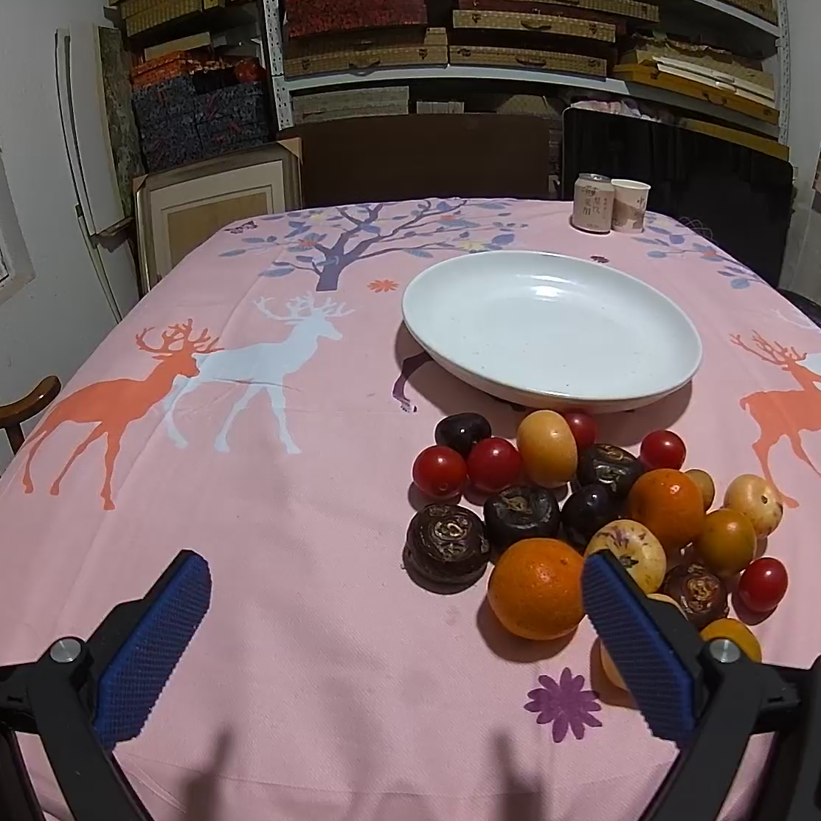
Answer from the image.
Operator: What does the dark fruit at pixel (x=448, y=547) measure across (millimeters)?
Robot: That'd be about 41mm.
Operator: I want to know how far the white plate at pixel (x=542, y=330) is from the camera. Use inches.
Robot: I'd say 14.9in.
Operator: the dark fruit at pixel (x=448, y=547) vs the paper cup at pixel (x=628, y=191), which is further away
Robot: My answer is the paper cup.
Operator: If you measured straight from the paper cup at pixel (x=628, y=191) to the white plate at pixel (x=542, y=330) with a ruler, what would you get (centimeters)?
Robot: Straight line: 42.7cm.
